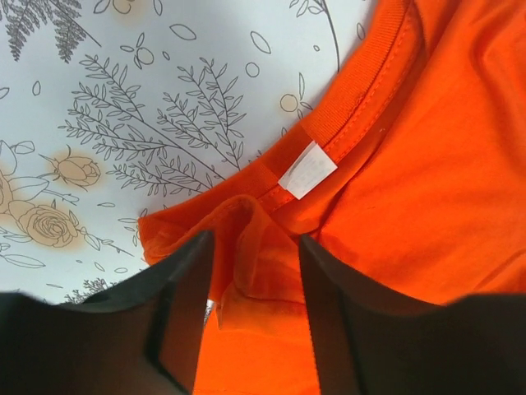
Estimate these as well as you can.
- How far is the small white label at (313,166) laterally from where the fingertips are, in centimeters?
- 3 centimeters right.
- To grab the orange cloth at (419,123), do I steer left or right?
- Right.
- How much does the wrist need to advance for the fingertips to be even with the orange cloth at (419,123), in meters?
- About 0.04 meters.
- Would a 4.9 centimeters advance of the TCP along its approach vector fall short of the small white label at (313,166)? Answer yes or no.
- No.
